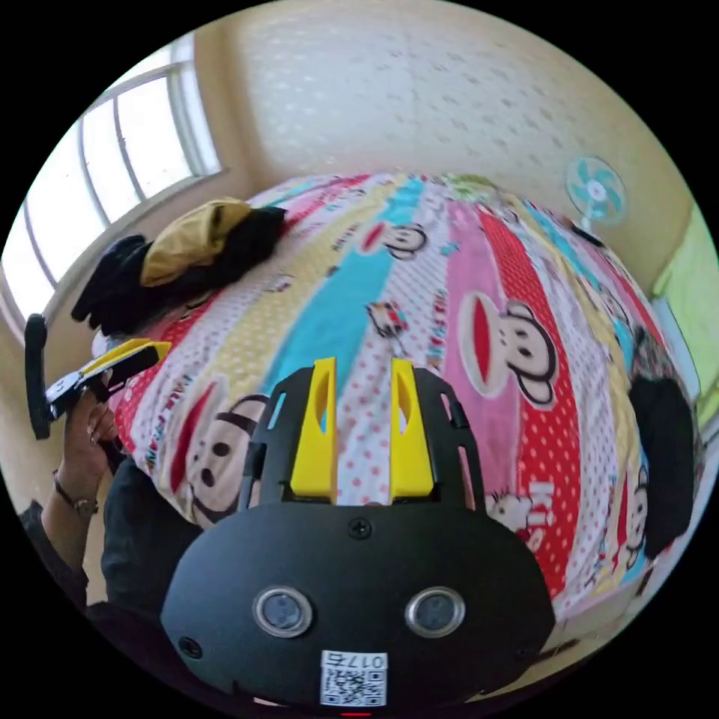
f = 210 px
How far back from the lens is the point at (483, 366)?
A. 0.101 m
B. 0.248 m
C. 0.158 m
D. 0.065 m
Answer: B
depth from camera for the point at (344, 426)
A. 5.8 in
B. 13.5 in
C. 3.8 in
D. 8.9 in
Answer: D
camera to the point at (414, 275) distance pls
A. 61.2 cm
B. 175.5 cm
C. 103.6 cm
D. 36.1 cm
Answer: D
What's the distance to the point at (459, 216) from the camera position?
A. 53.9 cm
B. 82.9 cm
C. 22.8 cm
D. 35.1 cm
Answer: A
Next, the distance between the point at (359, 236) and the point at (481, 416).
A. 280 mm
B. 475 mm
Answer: B
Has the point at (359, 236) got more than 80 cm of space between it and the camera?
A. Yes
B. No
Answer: B
